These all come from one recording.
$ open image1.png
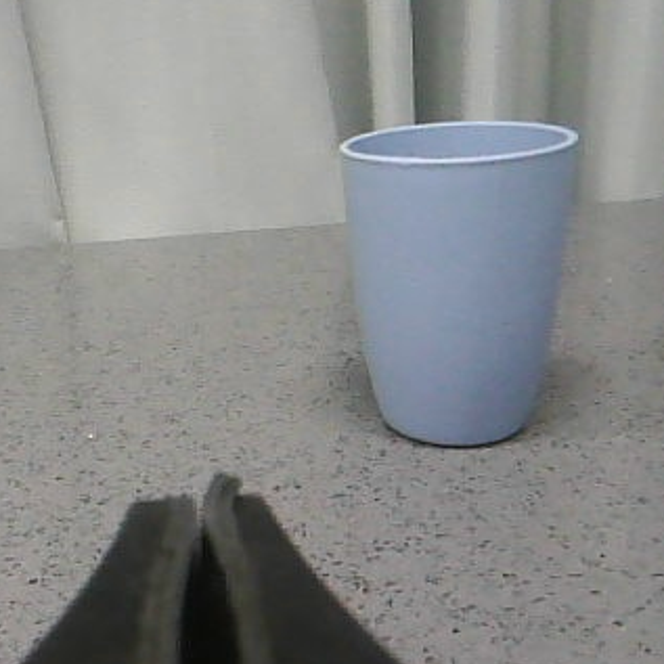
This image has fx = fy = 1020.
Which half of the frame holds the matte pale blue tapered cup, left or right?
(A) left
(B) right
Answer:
(B)
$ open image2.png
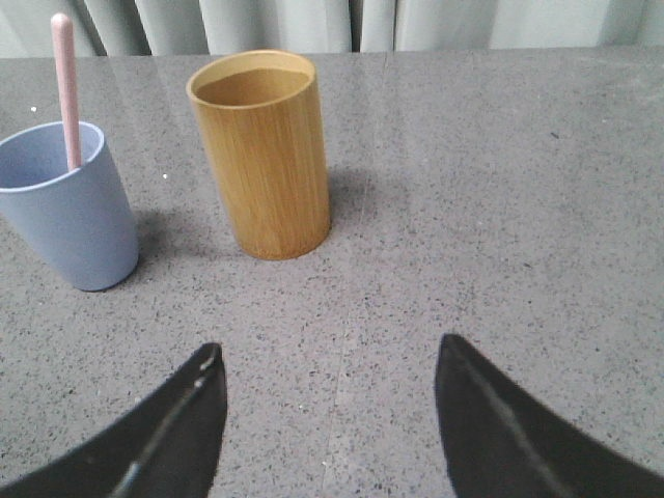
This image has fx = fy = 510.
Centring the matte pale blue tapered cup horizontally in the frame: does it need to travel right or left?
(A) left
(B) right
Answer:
(B)
